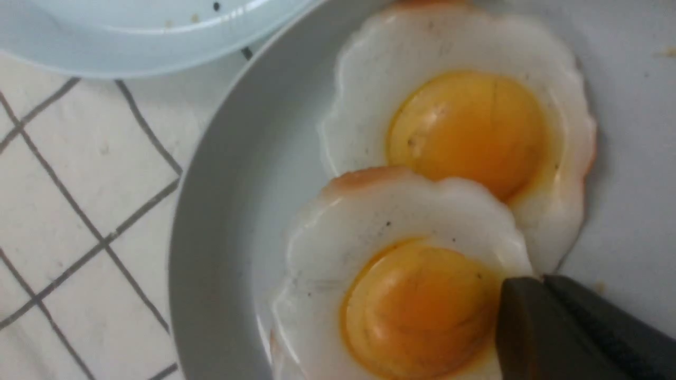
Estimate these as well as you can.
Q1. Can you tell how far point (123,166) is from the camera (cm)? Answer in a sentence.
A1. Along the camera's viewing axis, point (123,166) is 15.7 centimetres out.

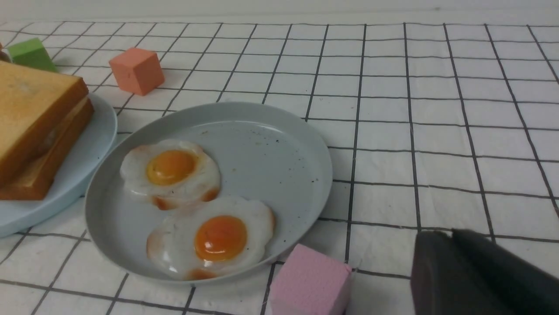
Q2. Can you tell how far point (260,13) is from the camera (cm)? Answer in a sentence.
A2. Along the camera's viewing axis, point (260,13) is 54.9 centimetres out.

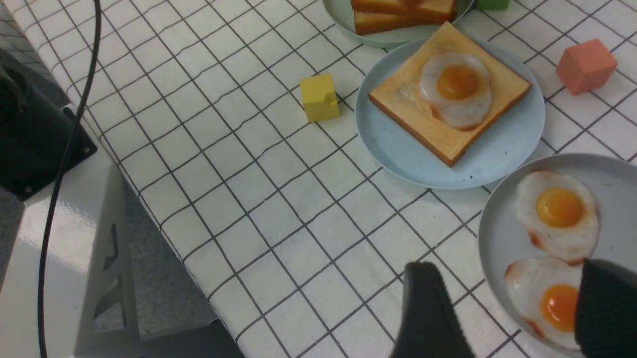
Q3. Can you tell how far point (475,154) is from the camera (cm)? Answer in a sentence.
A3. Along the camera's viewing axis, point (475,154) is 45.4 centimetres out.

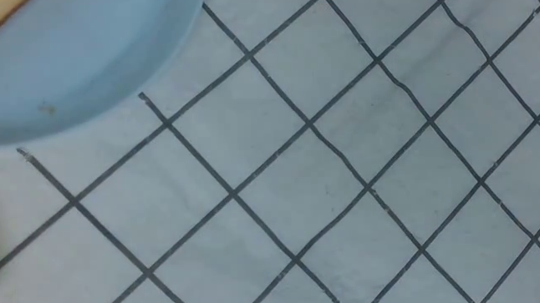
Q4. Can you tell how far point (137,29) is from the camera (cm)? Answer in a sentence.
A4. Along the camera's viewing axis, point (137,29) is 32.6 centimetres out.

